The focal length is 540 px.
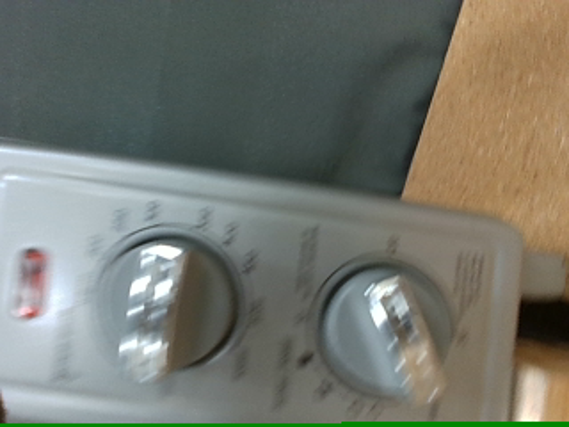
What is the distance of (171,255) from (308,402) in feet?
0.192

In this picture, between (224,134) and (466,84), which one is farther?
(224,134)

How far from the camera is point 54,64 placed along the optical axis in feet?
1.302

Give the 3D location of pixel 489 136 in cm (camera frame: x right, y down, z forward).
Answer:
(11.5, -4.5, 32.1)

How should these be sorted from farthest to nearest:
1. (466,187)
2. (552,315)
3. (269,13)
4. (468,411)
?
(269,13) > (466,187) > (552,315) > (468,411)

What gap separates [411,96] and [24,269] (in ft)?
1.067

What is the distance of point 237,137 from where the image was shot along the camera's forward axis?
0.415m

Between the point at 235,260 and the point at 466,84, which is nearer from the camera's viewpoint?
the point at 235,260

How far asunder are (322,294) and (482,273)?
49mm

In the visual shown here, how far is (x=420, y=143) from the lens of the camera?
0.408 meters

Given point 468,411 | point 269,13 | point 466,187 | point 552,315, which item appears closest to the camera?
point 468,411

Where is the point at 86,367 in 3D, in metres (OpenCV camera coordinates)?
(-0.057, 0.043, 0.151)

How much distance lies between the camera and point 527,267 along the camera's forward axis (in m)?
0.185

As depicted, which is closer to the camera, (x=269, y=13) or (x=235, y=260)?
(x=235, y=260)

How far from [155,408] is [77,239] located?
0.052m

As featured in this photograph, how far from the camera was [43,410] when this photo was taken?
151 millimetres

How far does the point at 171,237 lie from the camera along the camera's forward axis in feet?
0.495

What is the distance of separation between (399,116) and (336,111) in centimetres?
4.8

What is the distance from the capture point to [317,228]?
0.508 feet

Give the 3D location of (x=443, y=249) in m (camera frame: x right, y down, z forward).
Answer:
(0.044, 0.011, 0.160)

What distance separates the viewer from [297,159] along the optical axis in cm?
42.2

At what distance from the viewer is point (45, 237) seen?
5.96 inches

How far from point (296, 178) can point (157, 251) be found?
29.0cm
